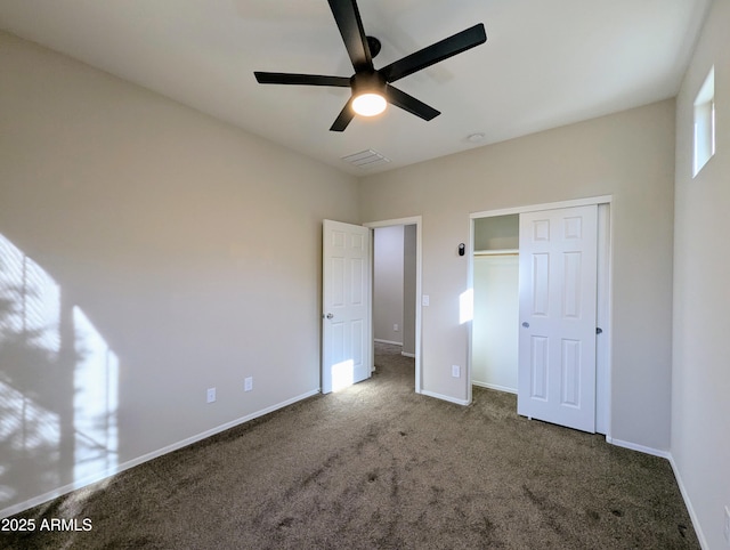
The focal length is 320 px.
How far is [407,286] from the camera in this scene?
5.61 m

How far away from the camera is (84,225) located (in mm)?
2098

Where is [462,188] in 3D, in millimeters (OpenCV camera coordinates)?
(1081, -955, 3494)

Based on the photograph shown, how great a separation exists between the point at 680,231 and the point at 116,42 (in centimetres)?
392

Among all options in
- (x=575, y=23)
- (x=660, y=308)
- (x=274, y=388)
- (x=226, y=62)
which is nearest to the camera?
(x=575, y=23)

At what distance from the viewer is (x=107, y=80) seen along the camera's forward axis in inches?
86.6

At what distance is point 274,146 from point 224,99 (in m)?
0.81

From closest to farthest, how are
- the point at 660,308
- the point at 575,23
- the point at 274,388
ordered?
the point at 575,23
the point at 660,308
the point at 274,388

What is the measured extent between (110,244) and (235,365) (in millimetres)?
1419

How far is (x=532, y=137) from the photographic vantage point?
3057 mm

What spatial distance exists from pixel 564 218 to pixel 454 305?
1351mm

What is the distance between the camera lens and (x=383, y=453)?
2.50 metres

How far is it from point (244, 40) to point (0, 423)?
2651 millimetres

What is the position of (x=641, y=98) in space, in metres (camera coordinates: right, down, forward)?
(2.14, -1.36, 2.44)

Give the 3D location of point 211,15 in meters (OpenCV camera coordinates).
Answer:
(-0.84, -1.41, 1.72)

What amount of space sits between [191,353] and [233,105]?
209 centimetres

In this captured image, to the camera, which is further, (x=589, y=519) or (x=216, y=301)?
(x=216, y=301)

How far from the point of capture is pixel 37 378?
6.32 ft

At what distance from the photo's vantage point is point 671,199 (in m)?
2.42

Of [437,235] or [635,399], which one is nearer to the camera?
[635,399]

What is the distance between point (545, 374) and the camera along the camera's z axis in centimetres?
302

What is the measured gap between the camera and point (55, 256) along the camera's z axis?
1.98 meters

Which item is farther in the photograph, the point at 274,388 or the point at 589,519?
the point at 274,388
